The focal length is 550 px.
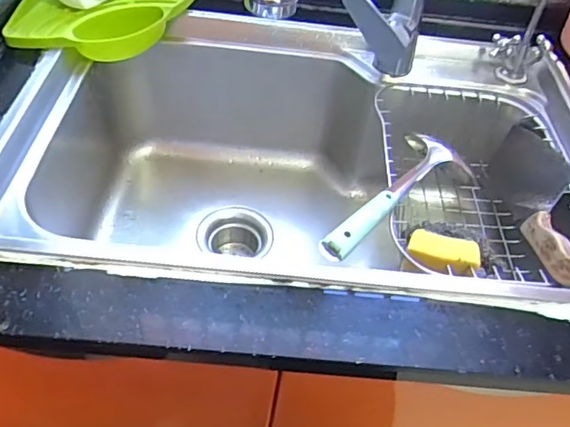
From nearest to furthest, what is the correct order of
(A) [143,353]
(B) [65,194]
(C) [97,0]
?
1. (A) [143,353]
2. (B) [65,194]
3. (C) [97,0]

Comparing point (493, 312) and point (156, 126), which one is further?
point (156, 126)

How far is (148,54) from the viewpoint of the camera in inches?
31.42

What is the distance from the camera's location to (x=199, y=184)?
0.909 m

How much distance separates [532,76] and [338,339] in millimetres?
550

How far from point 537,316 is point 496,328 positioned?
39 mm

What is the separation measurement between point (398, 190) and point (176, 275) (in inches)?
9.84

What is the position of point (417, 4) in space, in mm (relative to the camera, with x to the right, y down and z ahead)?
(170, -267, 696)

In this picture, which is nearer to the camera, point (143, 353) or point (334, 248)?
point (143, 353)

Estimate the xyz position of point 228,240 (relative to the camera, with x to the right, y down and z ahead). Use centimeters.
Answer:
(-8.8, 4.1, 85.0)

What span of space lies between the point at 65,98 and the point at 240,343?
400 millimetres

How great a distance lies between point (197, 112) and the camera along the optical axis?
0.869m

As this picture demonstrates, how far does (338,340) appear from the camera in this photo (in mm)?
455

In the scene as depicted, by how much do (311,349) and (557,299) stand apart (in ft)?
0.754

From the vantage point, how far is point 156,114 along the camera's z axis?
0.857 metres

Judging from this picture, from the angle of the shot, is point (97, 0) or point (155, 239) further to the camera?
point (155, 239)

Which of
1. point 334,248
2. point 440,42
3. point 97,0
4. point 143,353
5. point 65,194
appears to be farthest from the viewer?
point 440,42

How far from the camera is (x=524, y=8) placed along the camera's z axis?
2.765ft

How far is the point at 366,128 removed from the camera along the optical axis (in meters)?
0.810

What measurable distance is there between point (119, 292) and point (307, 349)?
16.5 centimetres

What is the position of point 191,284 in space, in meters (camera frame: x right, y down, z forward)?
(-0.081, 0.061, 0.475)

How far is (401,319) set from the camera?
1.545 ft

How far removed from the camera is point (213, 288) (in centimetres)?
47.4
